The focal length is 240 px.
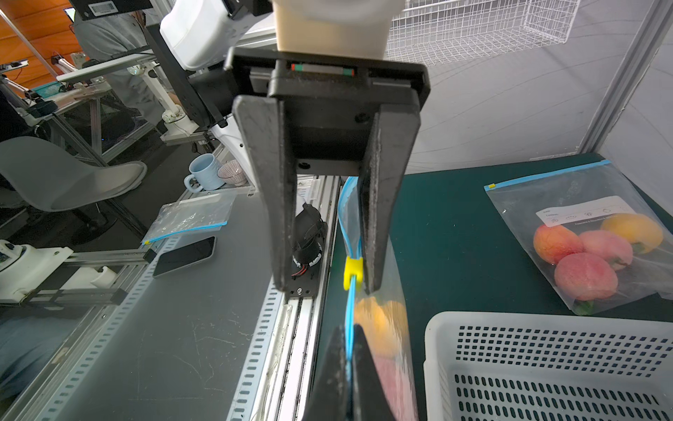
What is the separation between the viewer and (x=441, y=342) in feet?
1.105

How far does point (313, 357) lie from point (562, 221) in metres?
0.535

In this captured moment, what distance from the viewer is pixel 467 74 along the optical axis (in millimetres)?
572

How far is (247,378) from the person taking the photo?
42.0 centimetres

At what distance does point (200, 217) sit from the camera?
759mm

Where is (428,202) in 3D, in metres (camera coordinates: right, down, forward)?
(0.230, -0.008, 0.647)

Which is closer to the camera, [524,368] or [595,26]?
[524,368]

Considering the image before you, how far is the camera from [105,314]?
0.561 metres

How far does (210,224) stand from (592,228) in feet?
3.017

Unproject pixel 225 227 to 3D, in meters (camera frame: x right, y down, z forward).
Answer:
(-0.356, 0.061, 0.707)

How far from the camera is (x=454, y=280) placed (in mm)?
484

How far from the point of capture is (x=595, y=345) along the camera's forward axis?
1.002 feet

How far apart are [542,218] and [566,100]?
319mm

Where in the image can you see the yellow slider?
[353,269]

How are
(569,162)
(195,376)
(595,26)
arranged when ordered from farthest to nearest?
(569,162) → (595,26) → (195,376)

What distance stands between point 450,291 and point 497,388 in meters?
0.154

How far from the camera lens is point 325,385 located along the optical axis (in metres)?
0.067

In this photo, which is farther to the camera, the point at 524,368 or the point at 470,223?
the point at 470,223
